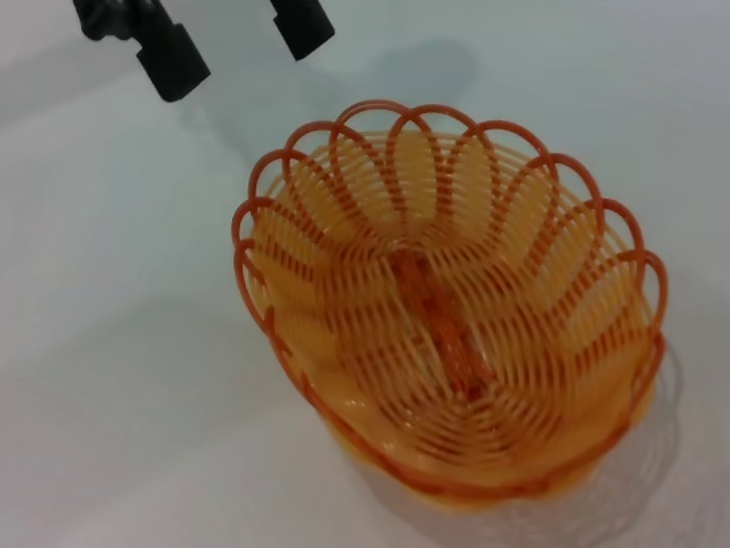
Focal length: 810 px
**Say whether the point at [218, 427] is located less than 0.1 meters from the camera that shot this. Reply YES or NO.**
NO

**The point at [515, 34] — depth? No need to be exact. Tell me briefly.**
I'd estimate 0.50 meters.

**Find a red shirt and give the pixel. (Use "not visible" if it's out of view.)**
not visible

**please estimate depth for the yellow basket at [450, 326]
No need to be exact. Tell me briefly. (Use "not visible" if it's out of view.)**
Approximately 0.30 meters.

